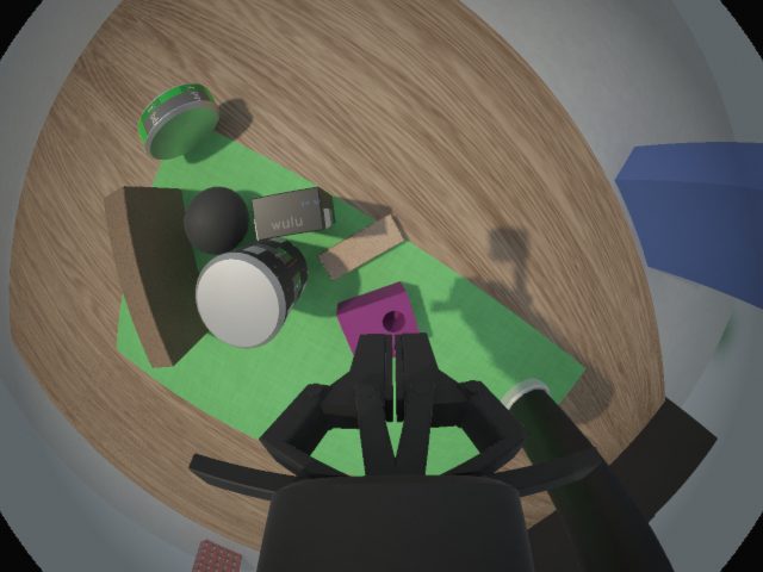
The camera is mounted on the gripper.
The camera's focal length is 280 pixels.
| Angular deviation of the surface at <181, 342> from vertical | 0 degrees |
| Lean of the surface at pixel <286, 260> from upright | 0 degrees |
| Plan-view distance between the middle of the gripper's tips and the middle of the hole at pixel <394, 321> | 6.0cm |
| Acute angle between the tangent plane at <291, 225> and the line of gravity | 90 degrees |
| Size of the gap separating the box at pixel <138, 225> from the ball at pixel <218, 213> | 2.5cm |
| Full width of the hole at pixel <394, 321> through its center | 2.3cm |
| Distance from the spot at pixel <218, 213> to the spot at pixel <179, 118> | 10.1cm |
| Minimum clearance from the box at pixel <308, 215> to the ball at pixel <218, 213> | 3.6cm |
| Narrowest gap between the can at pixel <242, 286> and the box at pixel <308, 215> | 1.3cm |
